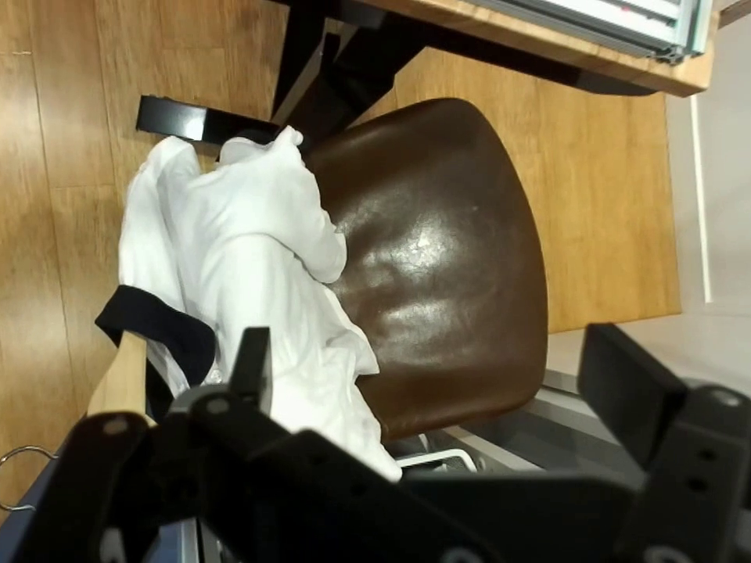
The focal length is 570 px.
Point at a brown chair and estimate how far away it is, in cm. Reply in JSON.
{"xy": [437, 266], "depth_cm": 97.2}
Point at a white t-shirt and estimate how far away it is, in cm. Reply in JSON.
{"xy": [256, 250], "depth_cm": 49.8}
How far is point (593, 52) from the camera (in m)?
0.556
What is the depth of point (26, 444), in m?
1.239
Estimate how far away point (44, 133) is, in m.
1.255
